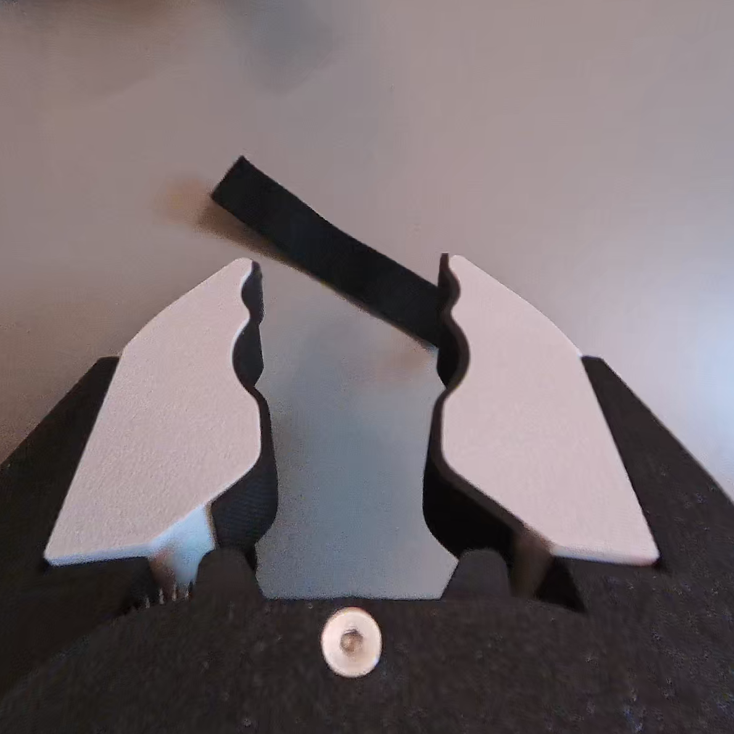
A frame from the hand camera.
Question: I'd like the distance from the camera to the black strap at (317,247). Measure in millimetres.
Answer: Somewhere near 194 mm.

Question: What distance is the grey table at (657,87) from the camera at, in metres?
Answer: The camera is 0.200 m from the grey table at (657,87).

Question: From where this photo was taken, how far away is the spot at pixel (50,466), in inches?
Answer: About 2.9 in from the camera.

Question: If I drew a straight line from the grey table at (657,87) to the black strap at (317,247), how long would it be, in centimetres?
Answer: About 16.0 cm apart.

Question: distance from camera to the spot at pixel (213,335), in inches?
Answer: About 3.8 in from the camera.

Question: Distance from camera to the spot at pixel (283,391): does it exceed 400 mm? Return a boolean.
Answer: False

